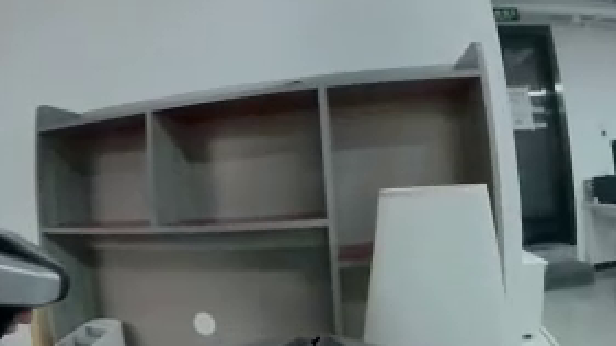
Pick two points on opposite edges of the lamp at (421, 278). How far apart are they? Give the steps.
True size: about 12.6 cm
Opposite edges: (371, 278), (500, 278)
Size in pixels = 500 - 371 = 129 px
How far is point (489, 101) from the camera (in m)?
0.475
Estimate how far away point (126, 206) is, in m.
0.683
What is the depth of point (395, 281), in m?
0.307
